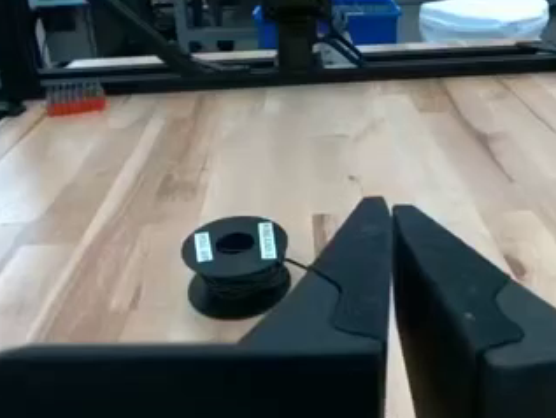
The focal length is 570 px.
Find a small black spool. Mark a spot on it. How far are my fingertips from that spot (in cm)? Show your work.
Where the fingertips would meet: pixel (392, 224), depth ~ 10.9 cm
Small black spool: pixel (239, 281), depth ~ 34.2 cm
Ahead = object depth - fingertip depth = 34.2 - 10.9 = 23.3 cm
Right of the fingertips ~ -7.0 cm
Down from the fingertips ~ 7.4 cm
Total distance = sqrt(ahead**2 + right**2 + down**2) = sqrt(23.3**2 + (-7.0)**2 + 7.4**2) = 25.4 cm
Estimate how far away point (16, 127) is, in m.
0.64
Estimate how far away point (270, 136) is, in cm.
59.8
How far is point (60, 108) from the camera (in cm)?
67.6
